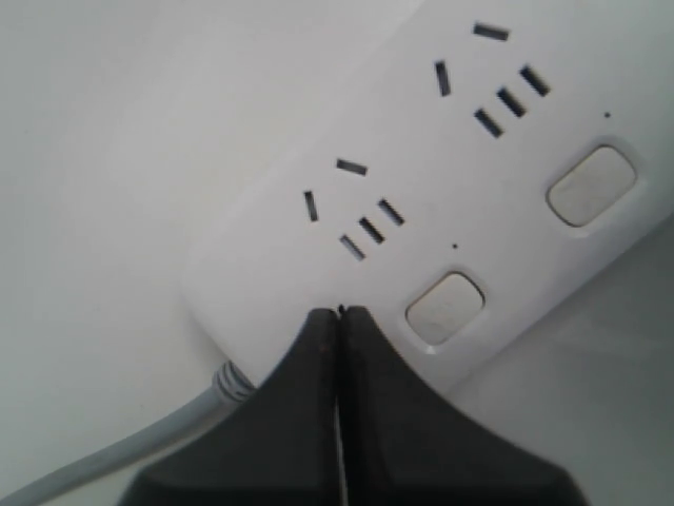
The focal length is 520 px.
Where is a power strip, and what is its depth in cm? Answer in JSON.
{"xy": [492, 158], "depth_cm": 11.0}
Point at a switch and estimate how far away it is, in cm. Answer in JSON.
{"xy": [455, 300], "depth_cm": 11.6}
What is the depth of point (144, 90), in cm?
14.9
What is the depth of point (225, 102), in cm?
14.6
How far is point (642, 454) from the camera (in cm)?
14.0
